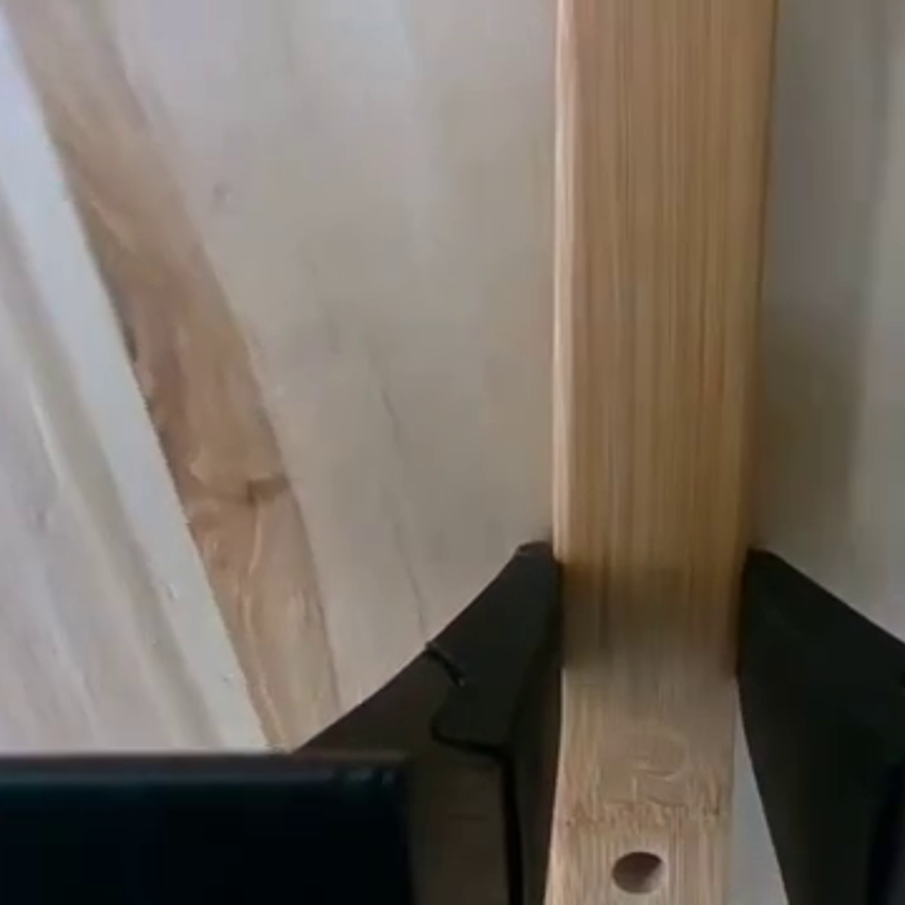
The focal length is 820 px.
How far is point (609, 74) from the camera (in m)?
0.068
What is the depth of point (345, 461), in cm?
8.4
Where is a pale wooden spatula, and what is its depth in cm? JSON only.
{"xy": [664, 325], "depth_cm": 7.4}
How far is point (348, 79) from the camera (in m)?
0.073
